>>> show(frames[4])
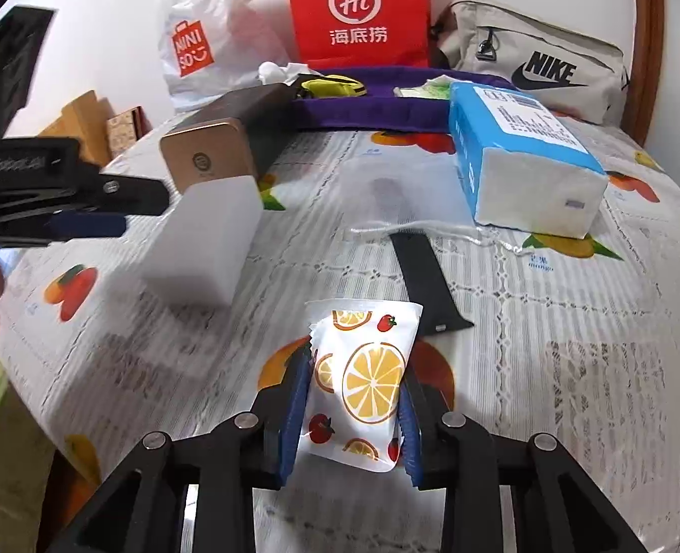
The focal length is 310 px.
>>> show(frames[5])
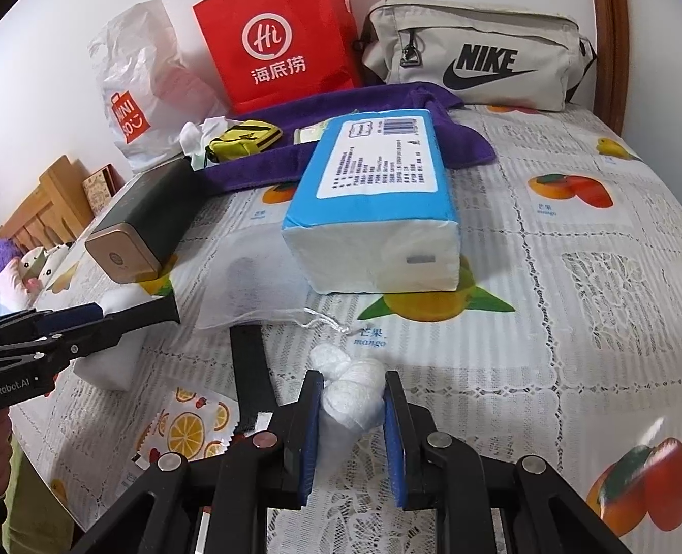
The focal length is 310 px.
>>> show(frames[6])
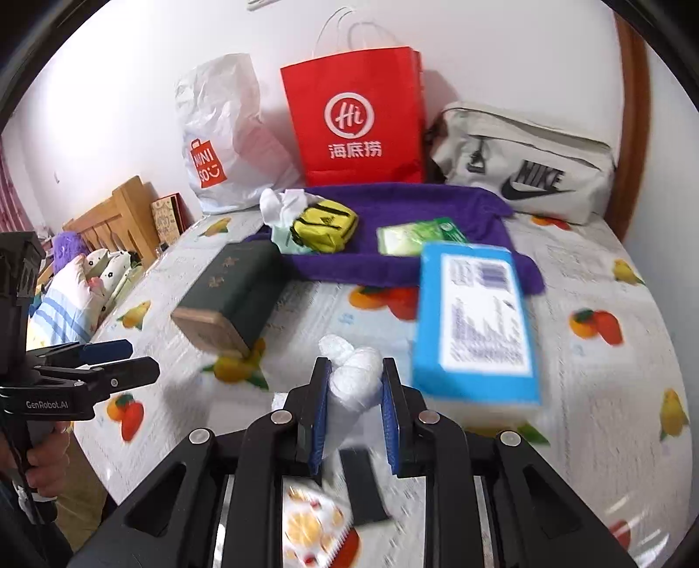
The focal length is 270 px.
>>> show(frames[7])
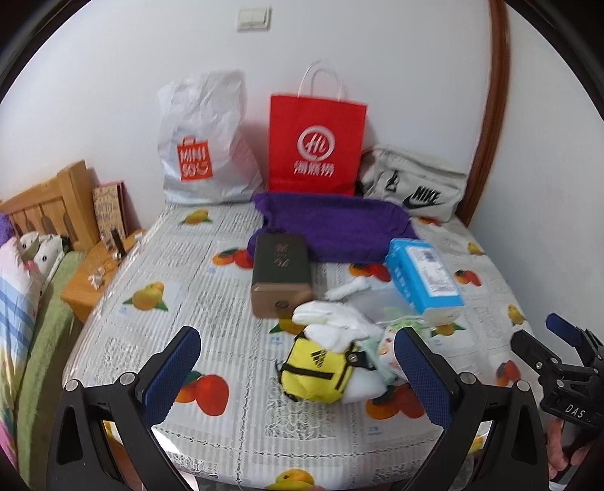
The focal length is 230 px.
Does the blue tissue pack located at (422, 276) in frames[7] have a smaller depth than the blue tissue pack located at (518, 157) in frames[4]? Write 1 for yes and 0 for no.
0
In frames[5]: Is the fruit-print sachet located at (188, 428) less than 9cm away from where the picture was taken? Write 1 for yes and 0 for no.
0
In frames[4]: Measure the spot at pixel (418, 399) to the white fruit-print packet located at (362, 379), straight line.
2.4cm
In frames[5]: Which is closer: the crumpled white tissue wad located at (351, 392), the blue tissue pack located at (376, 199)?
the crumpled white tissue wad
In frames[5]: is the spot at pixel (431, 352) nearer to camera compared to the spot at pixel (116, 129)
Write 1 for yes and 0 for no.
1
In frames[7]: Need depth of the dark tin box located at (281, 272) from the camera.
30.5cm
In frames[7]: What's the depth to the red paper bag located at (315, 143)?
50.2cm
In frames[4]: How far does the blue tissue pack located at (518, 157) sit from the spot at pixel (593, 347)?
10.8cm
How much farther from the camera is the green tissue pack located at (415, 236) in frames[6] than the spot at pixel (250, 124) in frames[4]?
9.3cm
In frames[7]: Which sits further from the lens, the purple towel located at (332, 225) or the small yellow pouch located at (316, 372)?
the purple towel
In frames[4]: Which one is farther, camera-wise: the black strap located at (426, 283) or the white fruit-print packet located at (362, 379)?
the black strap
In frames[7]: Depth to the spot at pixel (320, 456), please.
18.4cm
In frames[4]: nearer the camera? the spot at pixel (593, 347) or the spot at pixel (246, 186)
the spot at pixel (593, 347)
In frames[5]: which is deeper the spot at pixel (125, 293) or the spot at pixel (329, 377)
the spot at pixel (125, 293)
